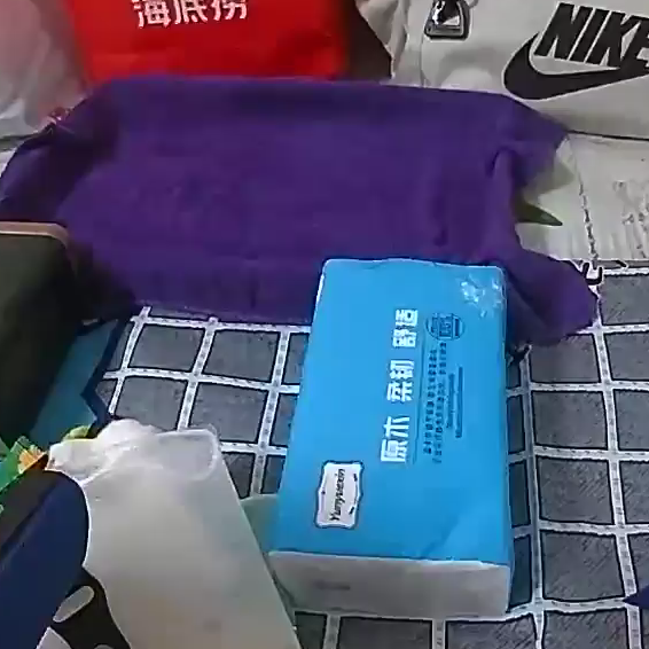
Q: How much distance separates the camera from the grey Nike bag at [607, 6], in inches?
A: The estimated depth of the grey Nike bag at [607, 6] from the camera is 18.4 in.
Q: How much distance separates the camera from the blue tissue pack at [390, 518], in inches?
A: The estimated depth of the blue tissue pack at [390, 518] from the camera is 9.5 in.
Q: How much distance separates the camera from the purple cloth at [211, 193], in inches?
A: The estimated depth of the purple cloth at [211, 193] from the camera is 18.7 in.
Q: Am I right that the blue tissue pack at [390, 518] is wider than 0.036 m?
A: Yes
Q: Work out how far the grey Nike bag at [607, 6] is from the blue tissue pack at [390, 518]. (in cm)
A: Measured point to point, the grey Nike bag at [607, 6] and the blue tissue pack at [390, 518] are 39.4 cm apart.
